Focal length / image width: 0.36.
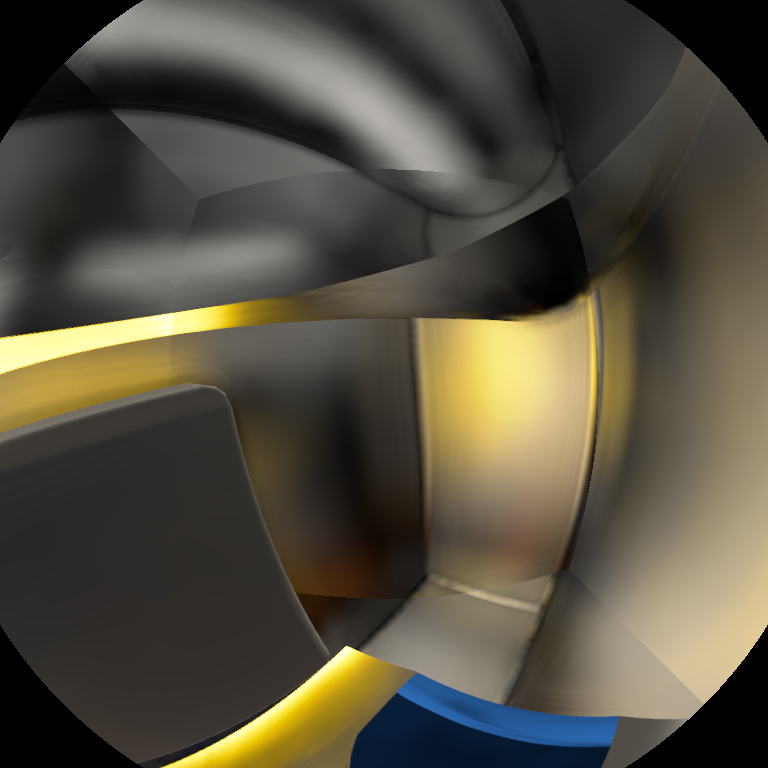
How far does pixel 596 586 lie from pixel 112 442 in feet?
0.480

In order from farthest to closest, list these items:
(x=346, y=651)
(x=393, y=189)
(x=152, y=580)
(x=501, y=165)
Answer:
(x=393, y=189) > (x=501, y=165) > (x=152, y=580) > (x=346, y=651)

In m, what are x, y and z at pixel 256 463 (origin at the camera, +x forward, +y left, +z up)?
(0.113, 0.059, -0.037)

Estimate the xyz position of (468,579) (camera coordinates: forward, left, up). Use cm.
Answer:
(22.6, -8.9, -20.5)

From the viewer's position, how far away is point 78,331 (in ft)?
0.029

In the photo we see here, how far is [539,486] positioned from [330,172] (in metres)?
0.243

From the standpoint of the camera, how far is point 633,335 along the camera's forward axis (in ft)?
0.199

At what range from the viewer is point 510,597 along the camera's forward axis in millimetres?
197

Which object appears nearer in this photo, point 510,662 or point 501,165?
point 501,165

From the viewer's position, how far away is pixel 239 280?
0.210 feet

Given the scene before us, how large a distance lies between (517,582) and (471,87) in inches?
13.44

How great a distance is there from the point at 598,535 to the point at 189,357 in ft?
0.599

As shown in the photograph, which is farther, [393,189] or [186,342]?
[393,189]

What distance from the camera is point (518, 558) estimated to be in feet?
0.619

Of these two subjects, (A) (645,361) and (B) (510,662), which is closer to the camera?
(A) (645,361)

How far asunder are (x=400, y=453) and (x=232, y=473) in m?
0.151

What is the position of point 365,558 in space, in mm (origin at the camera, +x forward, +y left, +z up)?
(175, 14, -130)

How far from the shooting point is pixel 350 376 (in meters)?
0.161

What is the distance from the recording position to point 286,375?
0.415 ft

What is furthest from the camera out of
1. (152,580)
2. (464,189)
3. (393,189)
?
(393,189)

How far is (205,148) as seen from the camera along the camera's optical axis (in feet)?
0.199

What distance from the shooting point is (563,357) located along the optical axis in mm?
148

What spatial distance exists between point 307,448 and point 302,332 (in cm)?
6.0
